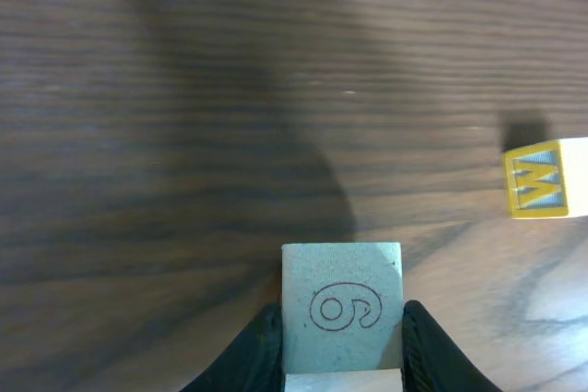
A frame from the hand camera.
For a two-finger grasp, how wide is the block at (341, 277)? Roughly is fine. 3 centimeters
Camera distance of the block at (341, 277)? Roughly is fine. 9 centimeters
